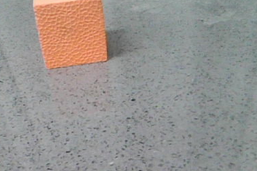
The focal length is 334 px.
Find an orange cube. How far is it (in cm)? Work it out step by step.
Pixel: (69, 22)
Opposite edges: (37, 28), (104, 19)
Apparent size = sqrt((104 - 37)^2 + (28 - 19)^2) = 68 px
Actual size ≈ 5.9 cm
Distance from the camera = focal length * actual size / apparent size = 334 * 5.9 / 68 = 29.0 cm
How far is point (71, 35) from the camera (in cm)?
30.1
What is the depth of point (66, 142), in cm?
22.5
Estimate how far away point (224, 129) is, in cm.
21.8
